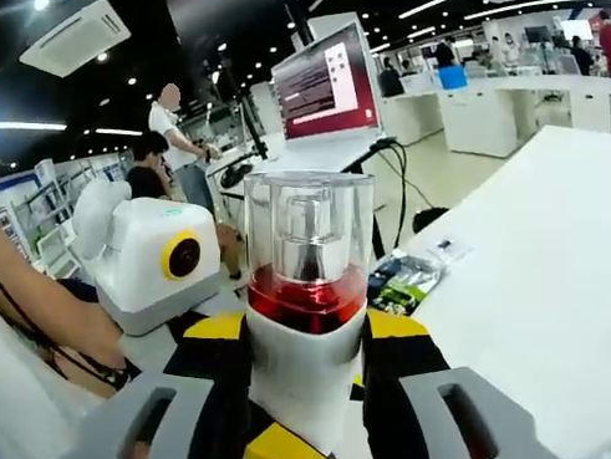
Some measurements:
Prompt: Please tell me the depth of point x=431, y=76 as seen from the camera.
Response: 8.3 ft

Prompt: Which one is farther, camera-wise: point x=128, y=64 or point x=223, y=292?
Response: point x=128, y=64

Prompt: How far off is point x=525, y=253 from whoever took this picture?
Response: 1.0 ft

Prompt: I want to know how far point x=444, y=139 is from the camera.
Response: 10.3 ft

Prompt: Point x=387, y=80 and point x=319, y=300: which one is nearer to the camera?
Response: point x=319, y=300

Prompt: What distance is there between point x=444, y=139 and point x=223, y=292?
Response: 12.4 ft

